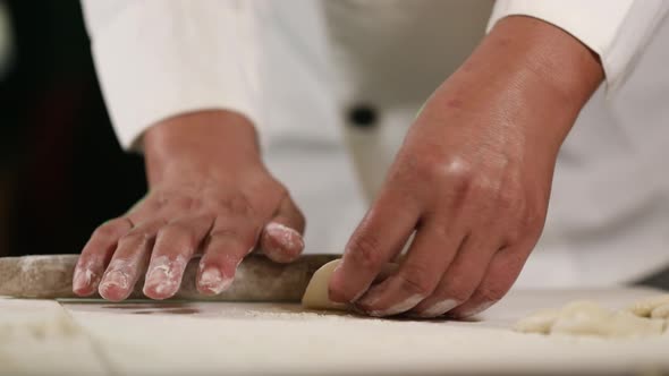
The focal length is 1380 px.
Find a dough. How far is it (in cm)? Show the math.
Position in the image: (323, 280)
Edges: (302, 297), (397, 264)
Span in pixels = √((397 − 302)² + (297 − 264)²) = 101 px
Actual span ≈ 5.4 cm
Distance = focal length × actual span ÷ span in pixels = 1380 × 5.4 ÷ 101 = 73.8 cm
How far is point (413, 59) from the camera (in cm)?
100.4
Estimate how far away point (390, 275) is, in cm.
69.4
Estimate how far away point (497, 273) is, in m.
0.700
